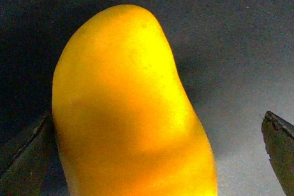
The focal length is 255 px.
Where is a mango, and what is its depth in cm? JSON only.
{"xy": [124, 115], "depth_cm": 8.5}
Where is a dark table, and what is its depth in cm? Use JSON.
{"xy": [247, 1], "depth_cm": 15.3}
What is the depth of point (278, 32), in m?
0.15
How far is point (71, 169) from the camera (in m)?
0.09
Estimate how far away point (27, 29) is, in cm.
14.3
